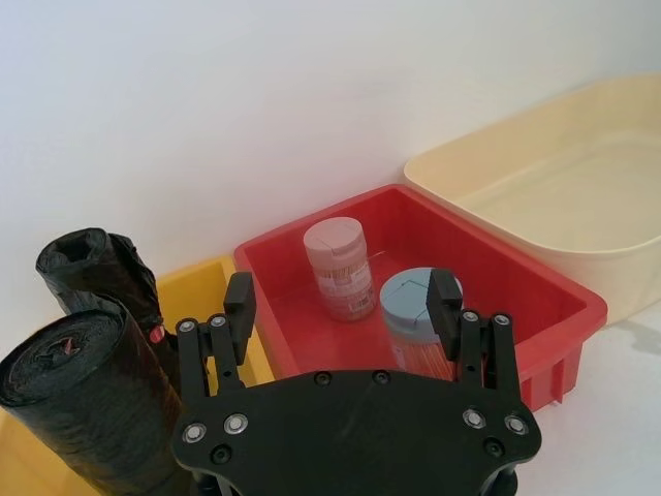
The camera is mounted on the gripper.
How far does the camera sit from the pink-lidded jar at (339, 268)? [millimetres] Around 335 millimetres.
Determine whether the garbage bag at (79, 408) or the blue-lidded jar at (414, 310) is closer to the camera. The garbage bag.
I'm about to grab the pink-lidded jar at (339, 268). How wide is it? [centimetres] Around 5 centimetres.
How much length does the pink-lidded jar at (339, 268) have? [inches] Around 4 inches.
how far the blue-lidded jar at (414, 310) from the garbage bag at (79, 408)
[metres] Around 0.17 metres.
